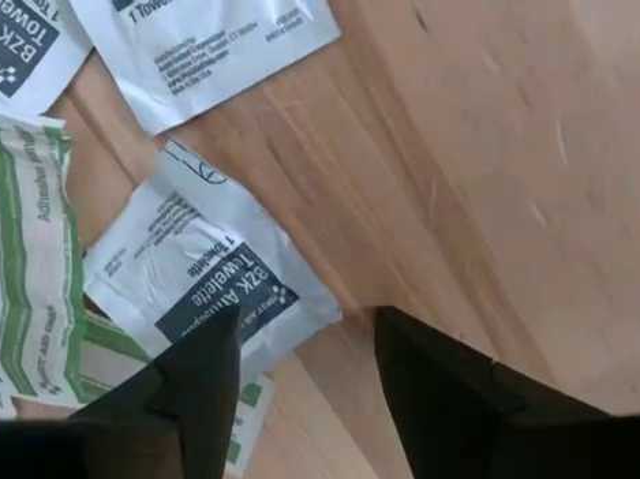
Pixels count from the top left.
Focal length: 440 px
- Would going 2 cm forward take the gripper's fingertips beyond the green-and-white bandage strip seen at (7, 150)?
- yes
- Which way should the gripper move sideways to line up with the green-and-white bandage strip, left or right?
- left
- Which side of the image would the green-and-white bandage strip move toward on its way to the white packet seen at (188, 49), the left or the right?
- right
- robot gripper, avoid the green-and-white bandage strip: which vertical image direction?
- down
